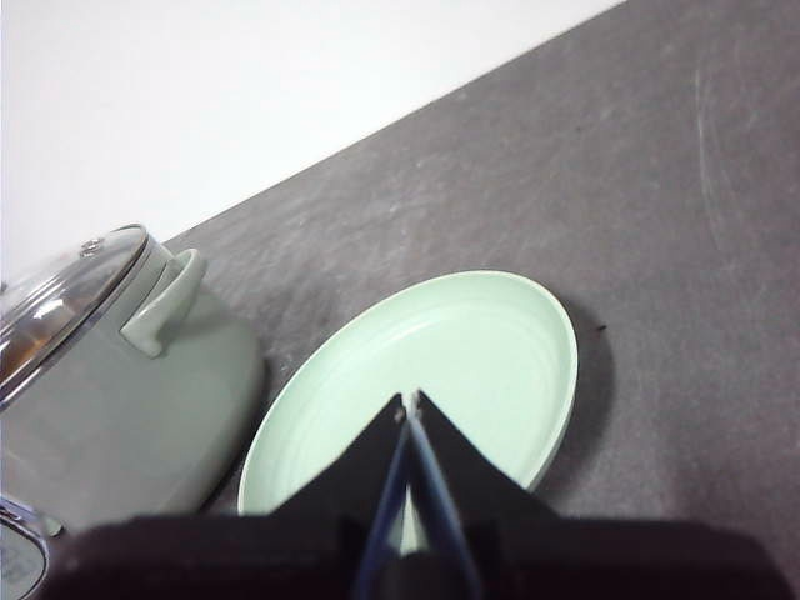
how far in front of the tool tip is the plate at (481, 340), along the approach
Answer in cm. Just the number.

18.1

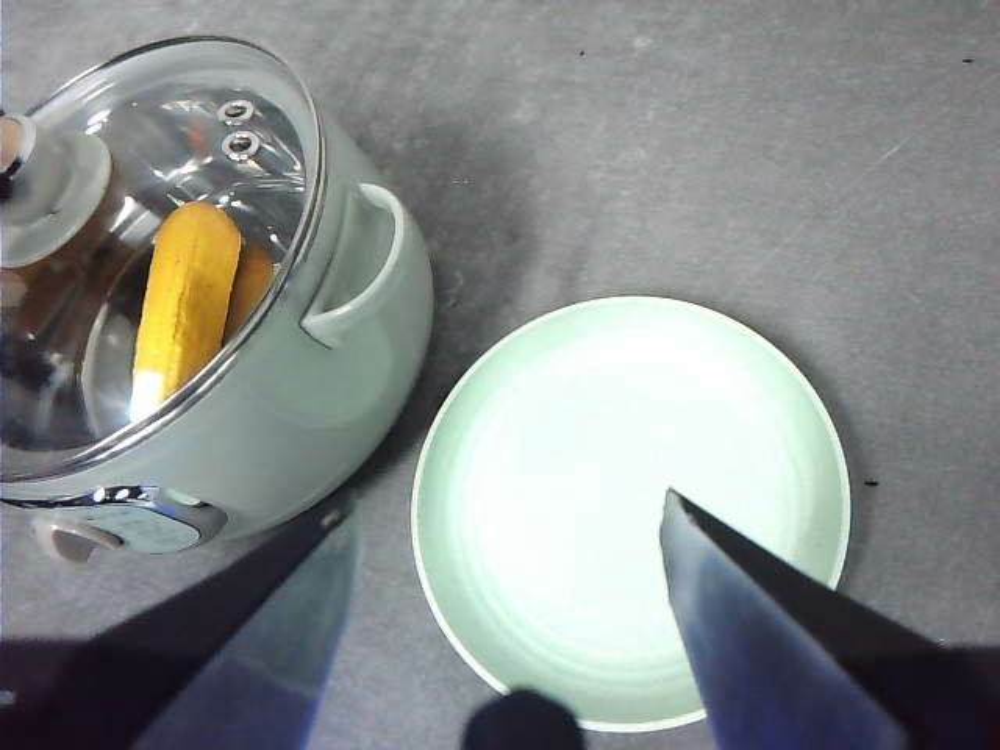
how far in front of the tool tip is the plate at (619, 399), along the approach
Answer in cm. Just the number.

21.8

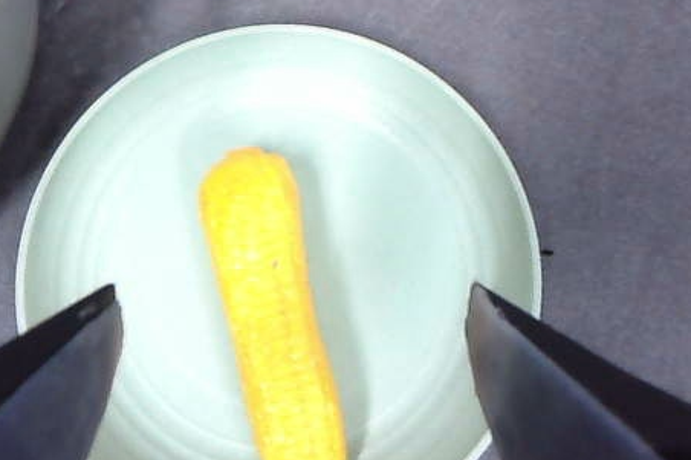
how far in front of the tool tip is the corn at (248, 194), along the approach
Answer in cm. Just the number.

12.1

